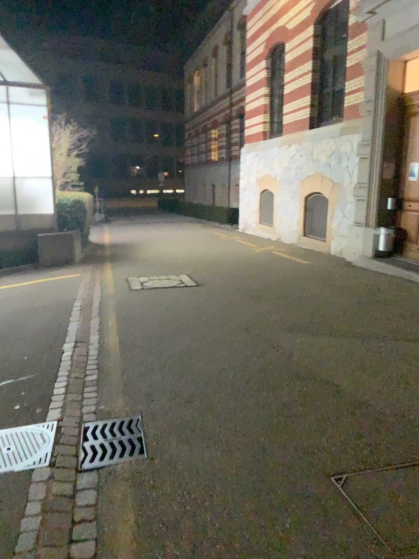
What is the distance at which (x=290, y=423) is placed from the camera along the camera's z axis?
9.72 ft

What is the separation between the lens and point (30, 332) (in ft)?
16.0

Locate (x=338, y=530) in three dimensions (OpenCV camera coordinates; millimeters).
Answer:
(569, 1128, 2043)

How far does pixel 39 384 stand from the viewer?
364cm

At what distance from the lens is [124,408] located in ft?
10.7

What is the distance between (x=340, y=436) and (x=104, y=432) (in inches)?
57.1

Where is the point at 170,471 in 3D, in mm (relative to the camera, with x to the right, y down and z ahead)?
(-206, 1062, 2496)

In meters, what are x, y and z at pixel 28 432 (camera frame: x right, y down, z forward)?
(-1.12, 0.99, 2.91)

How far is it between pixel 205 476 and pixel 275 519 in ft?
1.52

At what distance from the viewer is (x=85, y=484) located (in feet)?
7.96

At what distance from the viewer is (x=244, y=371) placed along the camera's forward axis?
3830 millimetres

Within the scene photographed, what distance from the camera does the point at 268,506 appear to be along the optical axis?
220cm

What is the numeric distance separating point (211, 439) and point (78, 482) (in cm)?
80

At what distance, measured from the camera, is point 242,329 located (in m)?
4.97

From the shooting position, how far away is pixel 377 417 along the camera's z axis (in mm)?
3008

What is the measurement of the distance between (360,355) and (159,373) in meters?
1.75
